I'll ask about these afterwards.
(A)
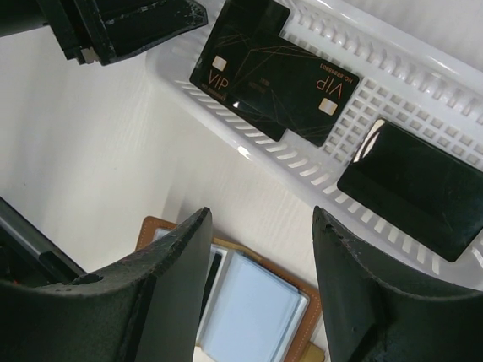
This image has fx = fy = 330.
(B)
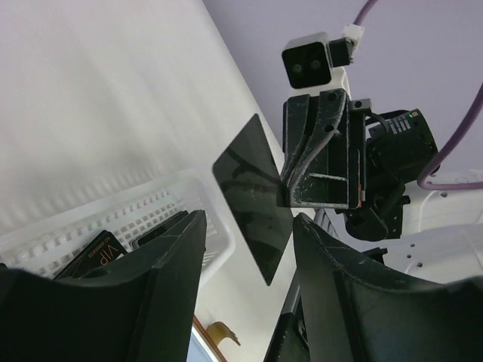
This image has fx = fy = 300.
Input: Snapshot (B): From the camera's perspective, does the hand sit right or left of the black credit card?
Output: Right.
